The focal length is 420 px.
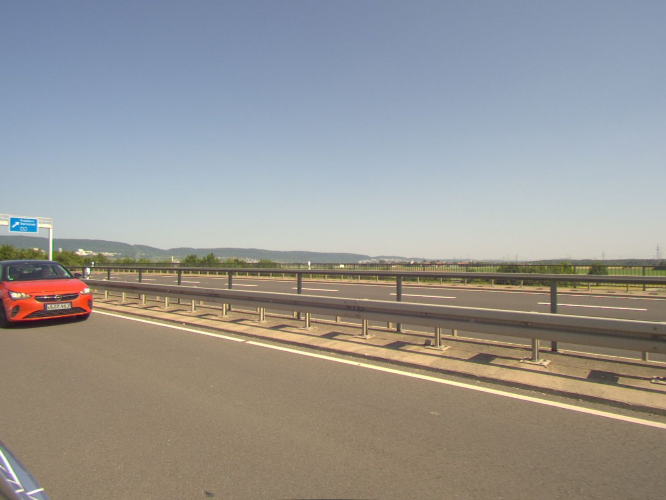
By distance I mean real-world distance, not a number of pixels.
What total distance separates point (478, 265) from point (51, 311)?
59.5 feet

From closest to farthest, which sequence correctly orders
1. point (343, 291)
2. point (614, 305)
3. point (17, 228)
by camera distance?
1. point (614, 305)
2. point (343, 291)
3. point (17, 228)

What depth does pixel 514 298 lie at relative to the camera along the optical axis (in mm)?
16093

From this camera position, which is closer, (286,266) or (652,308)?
(652,308)

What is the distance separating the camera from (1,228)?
58.1 meters

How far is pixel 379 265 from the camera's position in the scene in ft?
82.4

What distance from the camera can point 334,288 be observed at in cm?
2220

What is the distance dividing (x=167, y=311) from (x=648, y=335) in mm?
9995

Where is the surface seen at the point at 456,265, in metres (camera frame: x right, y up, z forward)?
(6.51, -0.79, 21.96)

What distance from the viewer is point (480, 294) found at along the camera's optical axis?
58.6 feet

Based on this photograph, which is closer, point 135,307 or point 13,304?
point 13,304

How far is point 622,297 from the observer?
50.9 ft

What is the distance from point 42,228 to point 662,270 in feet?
238

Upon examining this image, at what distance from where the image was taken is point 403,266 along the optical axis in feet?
79.2

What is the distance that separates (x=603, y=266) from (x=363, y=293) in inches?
406

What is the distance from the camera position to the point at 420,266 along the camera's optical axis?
2330cm

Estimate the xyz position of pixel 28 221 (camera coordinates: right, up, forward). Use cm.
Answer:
(-4466, 398, 6058)

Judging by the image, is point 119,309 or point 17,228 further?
point 17,228

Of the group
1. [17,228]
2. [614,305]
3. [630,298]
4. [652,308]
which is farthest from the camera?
[17,228]

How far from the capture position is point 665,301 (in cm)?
1420

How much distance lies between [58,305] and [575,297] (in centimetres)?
1732

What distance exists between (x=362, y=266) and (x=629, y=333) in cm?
2178

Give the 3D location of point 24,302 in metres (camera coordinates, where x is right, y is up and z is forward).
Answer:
(-7.74, -1.28, 10.39)
